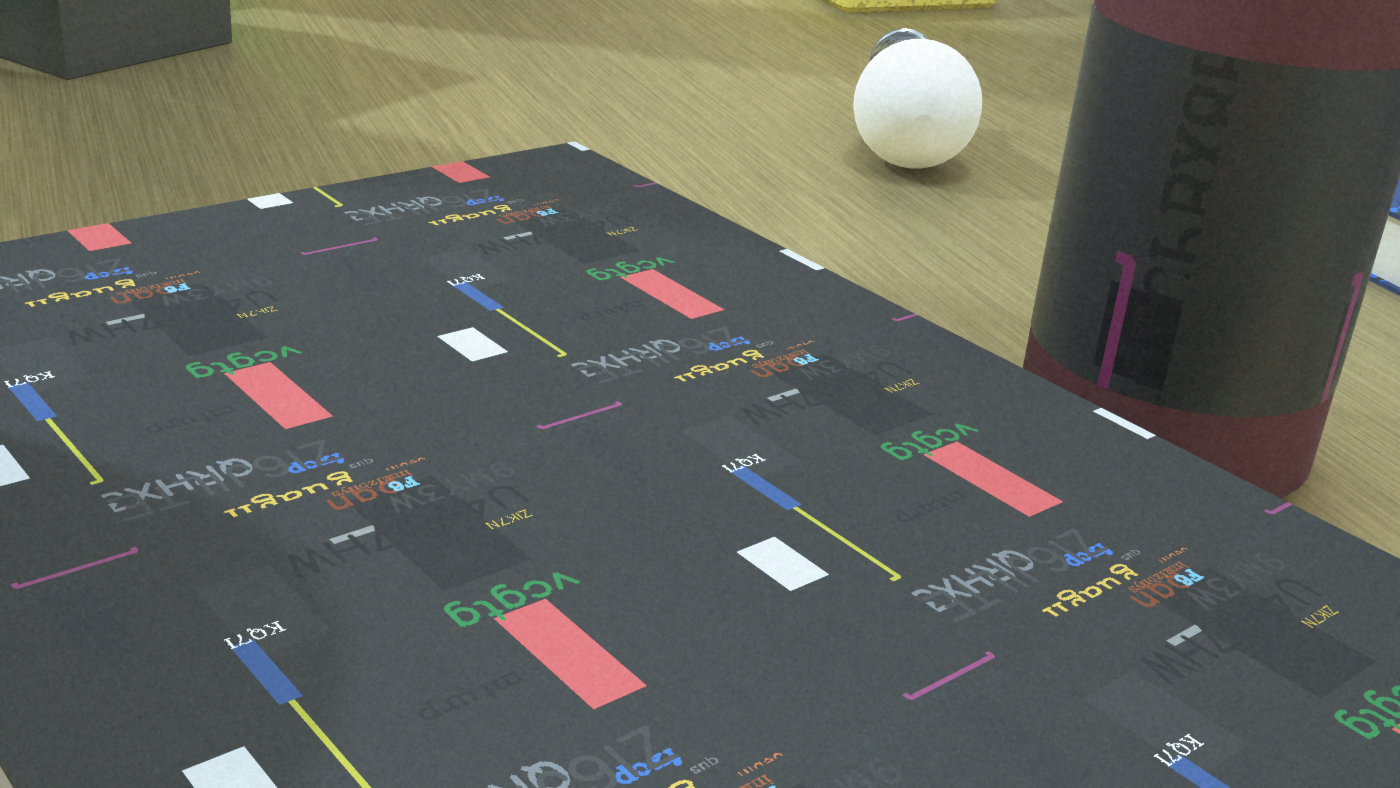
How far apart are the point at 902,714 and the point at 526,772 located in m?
0.036

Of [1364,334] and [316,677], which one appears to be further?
[1364,334]

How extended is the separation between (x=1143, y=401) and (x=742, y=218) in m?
0.115

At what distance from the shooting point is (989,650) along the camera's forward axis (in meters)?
0.158

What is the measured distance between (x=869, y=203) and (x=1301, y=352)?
12.7cm

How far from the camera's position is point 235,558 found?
162mm

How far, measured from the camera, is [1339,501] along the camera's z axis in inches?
9.14

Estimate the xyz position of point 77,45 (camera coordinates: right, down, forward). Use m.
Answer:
(-0.144, -0.080, 0.360)

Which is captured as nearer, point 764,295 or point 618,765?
point 618,765

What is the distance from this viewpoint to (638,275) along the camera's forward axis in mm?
236

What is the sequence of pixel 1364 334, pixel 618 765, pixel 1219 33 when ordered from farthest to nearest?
pixel 1364 334
pixel 1219 33
pixel 618 765

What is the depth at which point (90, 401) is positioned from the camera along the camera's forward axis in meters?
0.188

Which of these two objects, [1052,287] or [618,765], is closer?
[618,765]

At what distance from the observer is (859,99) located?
1.128 ft

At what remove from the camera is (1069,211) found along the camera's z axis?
226 mm

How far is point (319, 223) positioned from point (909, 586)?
12.2 cm

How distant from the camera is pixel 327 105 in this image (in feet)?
1.182

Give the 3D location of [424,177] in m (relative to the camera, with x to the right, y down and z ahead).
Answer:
(-0.047, -0.037, 0.266)

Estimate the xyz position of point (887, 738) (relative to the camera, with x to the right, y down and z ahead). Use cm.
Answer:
(1.7, 3.2, 14.4)

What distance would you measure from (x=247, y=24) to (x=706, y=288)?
0.768ft

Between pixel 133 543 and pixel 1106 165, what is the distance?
0.445ft

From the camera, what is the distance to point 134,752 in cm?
13.5

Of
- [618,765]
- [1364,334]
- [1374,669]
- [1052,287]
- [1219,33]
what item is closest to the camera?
[618,765]
